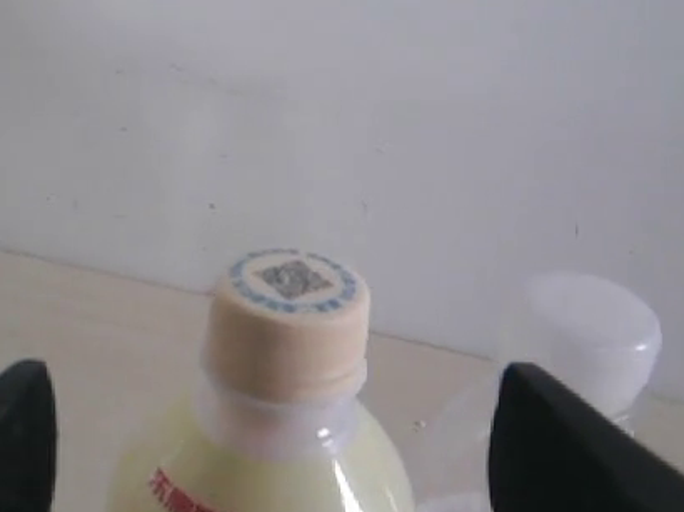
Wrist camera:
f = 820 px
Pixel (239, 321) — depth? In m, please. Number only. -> 0.145
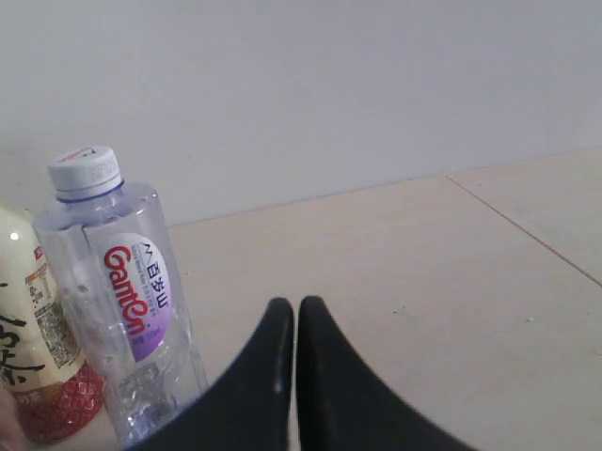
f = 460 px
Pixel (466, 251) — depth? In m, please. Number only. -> 0.527
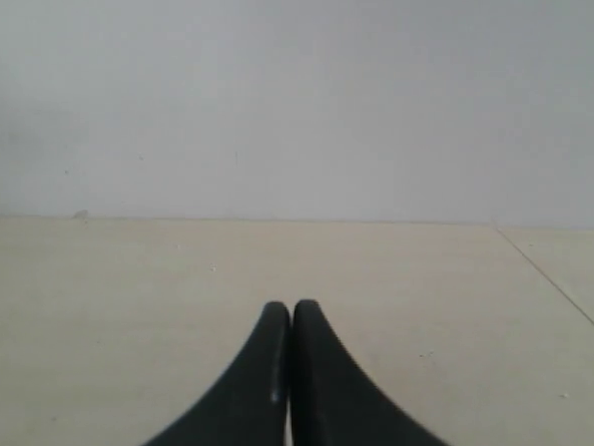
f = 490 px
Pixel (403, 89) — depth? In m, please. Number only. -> 0.632
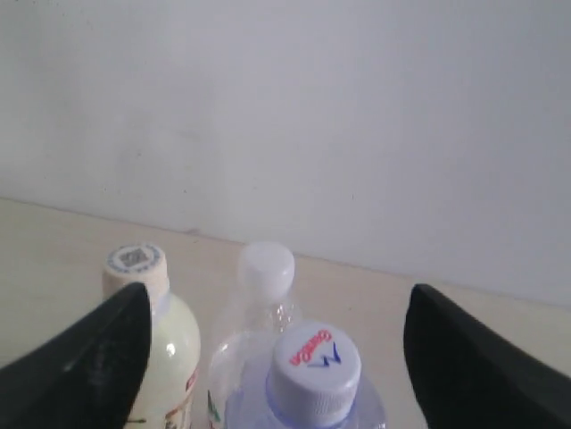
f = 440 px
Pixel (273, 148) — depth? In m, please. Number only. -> 0.545
